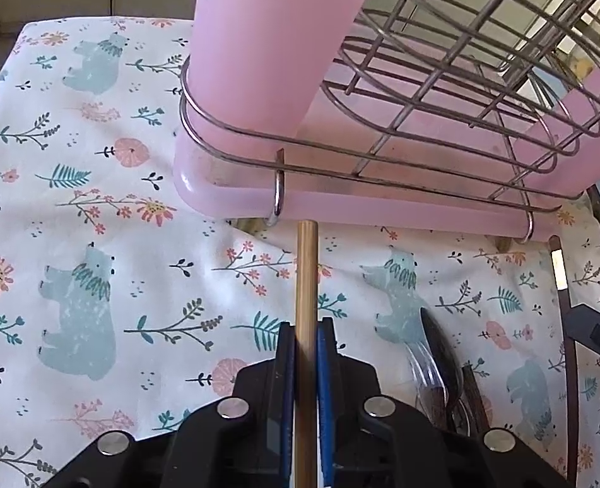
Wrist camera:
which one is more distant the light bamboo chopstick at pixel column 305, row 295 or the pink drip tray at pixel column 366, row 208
pink drip tray
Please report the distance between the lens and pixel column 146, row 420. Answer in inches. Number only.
5.8
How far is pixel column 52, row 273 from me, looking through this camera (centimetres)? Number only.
15.9
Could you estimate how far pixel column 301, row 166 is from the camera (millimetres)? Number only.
181
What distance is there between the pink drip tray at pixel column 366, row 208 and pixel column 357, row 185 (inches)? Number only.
0.5
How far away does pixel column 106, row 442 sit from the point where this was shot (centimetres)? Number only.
6.7
